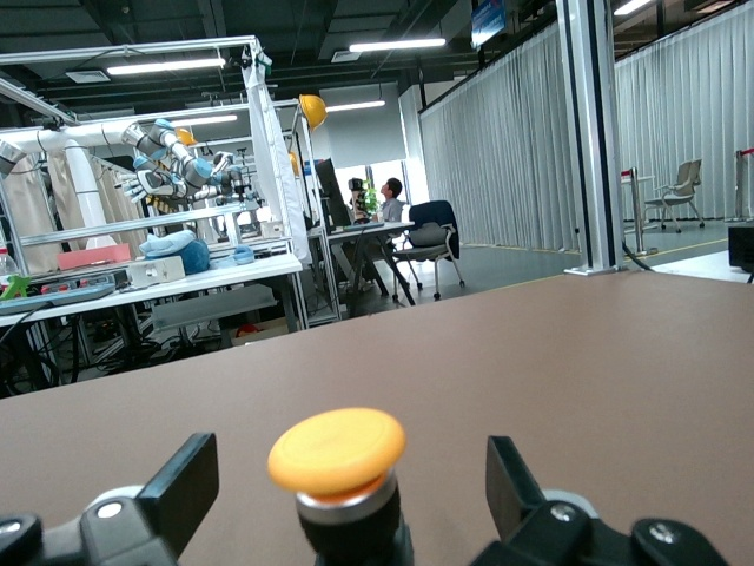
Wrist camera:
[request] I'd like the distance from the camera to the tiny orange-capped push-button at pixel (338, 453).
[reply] Roughly 11.2 centimetres.
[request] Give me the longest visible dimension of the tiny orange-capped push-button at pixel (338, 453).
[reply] Roughly 3.6 centimetres.
